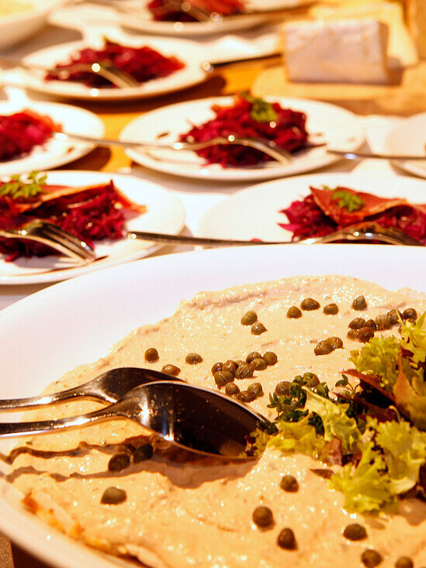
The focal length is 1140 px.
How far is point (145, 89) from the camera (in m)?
1.086
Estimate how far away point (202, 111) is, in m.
0.927
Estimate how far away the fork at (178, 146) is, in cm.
86.2
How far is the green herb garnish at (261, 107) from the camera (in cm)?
89.2
